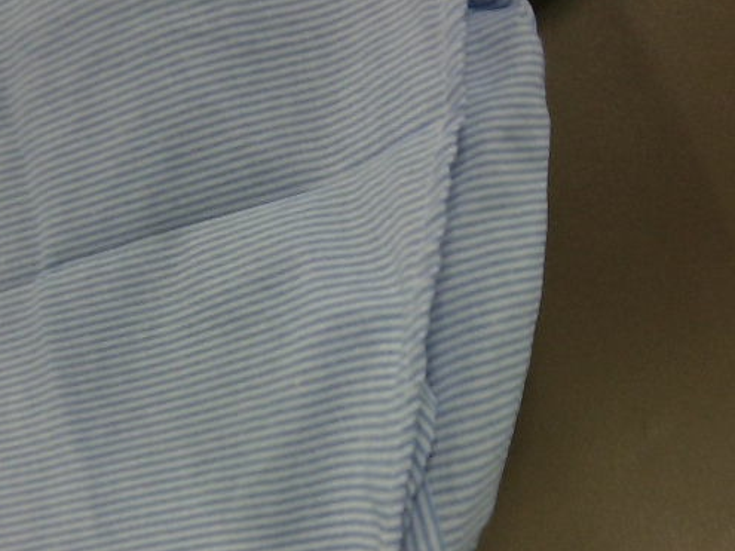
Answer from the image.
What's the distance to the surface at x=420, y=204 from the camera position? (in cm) 17.1 cm, roughly.
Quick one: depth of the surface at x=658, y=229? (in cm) I'd say 20.1 cm.
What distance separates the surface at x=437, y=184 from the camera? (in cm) The surface at x=437, y=184 sits about 16.9 cm away.
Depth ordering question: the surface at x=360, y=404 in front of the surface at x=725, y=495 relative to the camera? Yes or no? Yes.
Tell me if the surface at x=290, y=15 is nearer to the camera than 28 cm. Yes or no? Yes.
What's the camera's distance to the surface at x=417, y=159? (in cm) 17.7 cm.
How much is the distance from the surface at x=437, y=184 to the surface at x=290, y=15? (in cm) That's roughly 6.9 cm.
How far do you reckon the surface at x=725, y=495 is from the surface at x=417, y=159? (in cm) About 13.3 cm.
